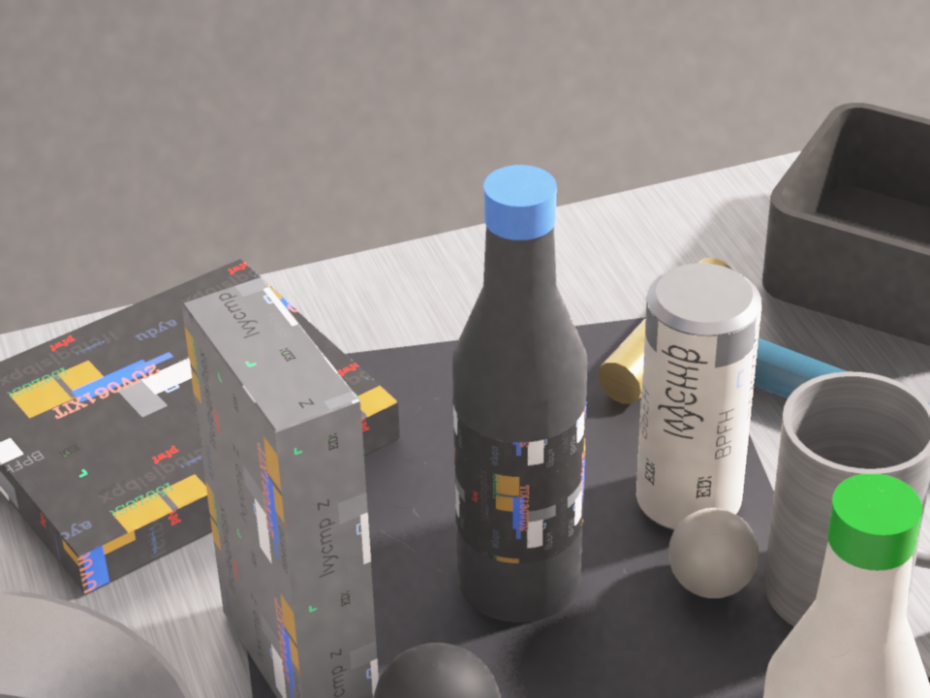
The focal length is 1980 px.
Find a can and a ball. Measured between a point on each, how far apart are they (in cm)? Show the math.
Can: pixel (696, 391), depth ≈ 92.1 cm
Ball: pixel (713, 553), depth ≈ 92.3 cm
Offset in the image plane ≈ 7.6 cm
Depth offset = 92.3 - 92.1 = 0.2 cm
Straight-line distance = sqrt(offset in the image plane^2 + depth offset^2) = sqrt(7.6^2 + 0.2^2) = 7.6 cm
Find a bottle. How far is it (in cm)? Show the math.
Position in the image: (519, 414)
Edge pixels: (453, 393), (585, 393)
Size in pixels = 585 - 453 = 132 px
Physical size ≈ 5.8 cm
Distance = focal length * physical size / size in pixels = 1980 * 5.8 / 132 = 87.0 cm
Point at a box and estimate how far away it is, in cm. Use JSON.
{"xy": [284, 493], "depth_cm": 78.6}
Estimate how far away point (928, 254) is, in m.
1.063
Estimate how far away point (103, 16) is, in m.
3.147
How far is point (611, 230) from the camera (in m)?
1.186
